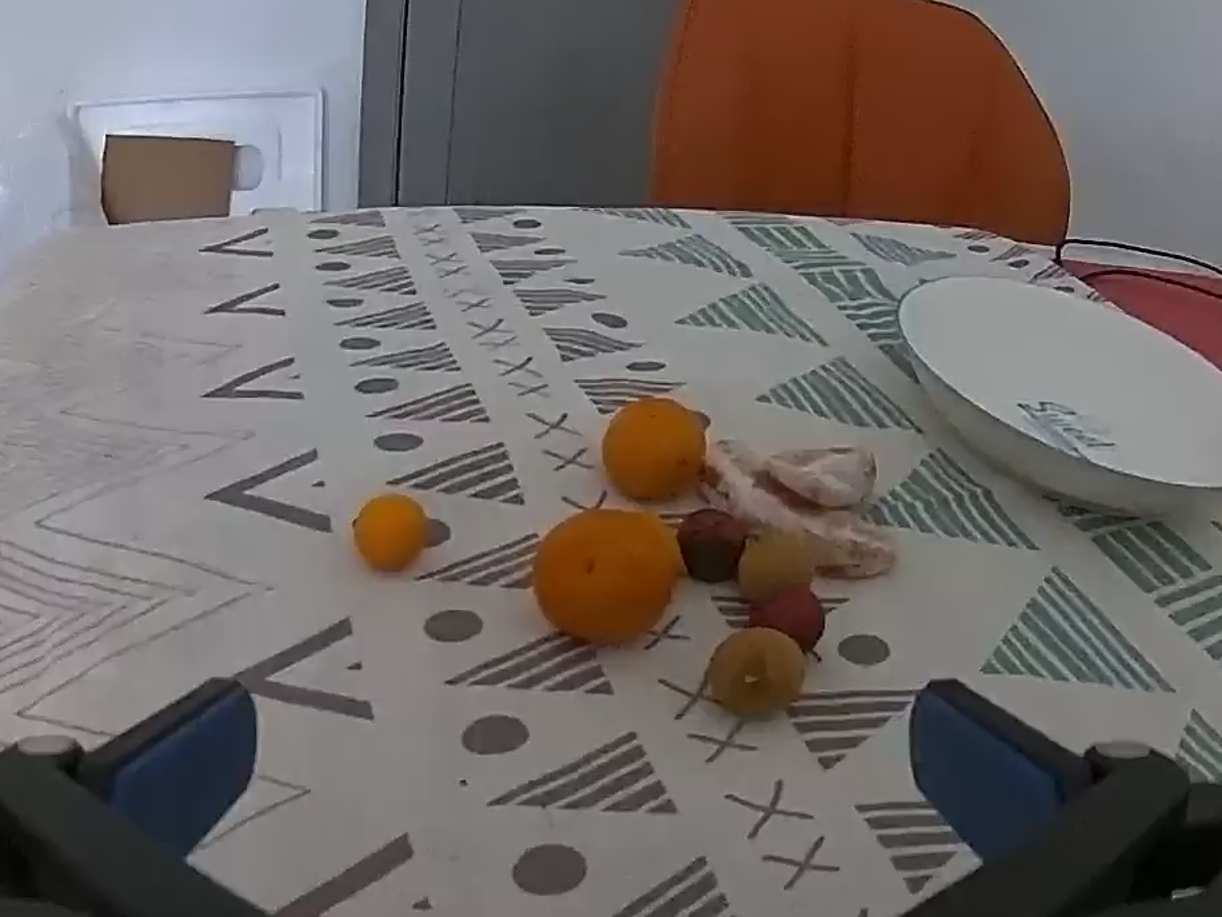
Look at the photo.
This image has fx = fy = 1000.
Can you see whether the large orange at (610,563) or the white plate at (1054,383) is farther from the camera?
The white plate
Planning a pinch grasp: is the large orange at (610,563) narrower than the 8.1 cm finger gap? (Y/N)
Y
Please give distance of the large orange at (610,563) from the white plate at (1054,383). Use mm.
316 mm
